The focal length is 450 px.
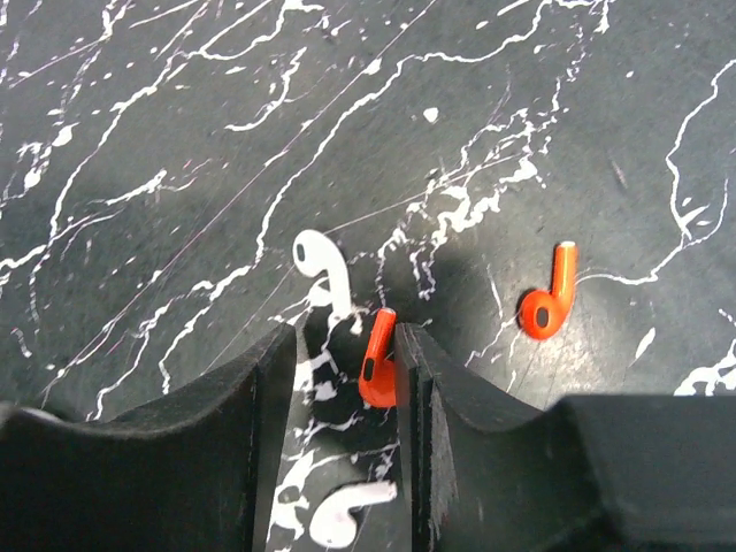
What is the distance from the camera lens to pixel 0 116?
186 mm

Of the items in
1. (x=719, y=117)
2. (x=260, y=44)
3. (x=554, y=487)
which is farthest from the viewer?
(x=260, y=44)

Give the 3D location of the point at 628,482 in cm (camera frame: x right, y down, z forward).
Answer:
(1.8, 1.4, 3.2)

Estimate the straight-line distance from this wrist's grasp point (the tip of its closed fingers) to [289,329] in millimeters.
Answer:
18

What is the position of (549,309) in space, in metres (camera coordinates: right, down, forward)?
(0.054, 0.009, 0.134)

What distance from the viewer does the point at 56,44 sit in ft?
0.591

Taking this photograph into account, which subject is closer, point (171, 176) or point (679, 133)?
point (679, 133)

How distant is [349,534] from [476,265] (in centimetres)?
10.3

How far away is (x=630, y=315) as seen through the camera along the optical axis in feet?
0.472

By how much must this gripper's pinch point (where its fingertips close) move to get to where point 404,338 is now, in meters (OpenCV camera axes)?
(0.018, 0.000, -0.022)

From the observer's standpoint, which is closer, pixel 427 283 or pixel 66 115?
pixel 427 283

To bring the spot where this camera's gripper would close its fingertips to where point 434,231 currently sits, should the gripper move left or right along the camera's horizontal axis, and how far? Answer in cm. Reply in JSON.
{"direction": "right", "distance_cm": 3.0}

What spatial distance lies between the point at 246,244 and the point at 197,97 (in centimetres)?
5.9

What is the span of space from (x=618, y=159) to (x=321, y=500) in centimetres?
15.5

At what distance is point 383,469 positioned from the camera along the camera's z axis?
159 millimetres

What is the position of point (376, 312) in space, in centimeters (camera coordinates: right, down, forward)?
(0.3, 1.1, 15.9)

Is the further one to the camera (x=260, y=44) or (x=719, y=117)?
(x=260, y=44)

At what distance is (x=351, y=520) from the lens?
15.7cm

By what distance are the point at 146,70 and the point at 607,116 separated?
0.168 m

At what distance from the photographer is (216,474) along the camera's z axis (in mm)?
68

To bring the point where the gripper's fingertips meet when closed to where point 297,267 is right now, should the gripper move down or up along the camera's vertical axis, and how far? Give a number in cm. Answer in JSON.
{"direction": "up", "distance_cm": 2.1}

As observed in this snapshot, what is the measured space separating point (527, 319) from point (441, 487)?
75 mm

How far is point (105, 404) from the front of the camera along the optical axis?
0.179 meters

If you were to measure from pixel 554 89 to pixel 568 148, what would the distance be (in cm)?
2.0

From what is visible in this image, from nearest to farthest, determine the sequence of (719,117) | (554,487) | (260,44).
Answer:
(554,487) < (719,117) < (260,44)

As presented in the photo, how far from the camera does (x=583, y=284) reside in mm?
146

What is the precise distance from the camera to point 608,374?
0.477ft
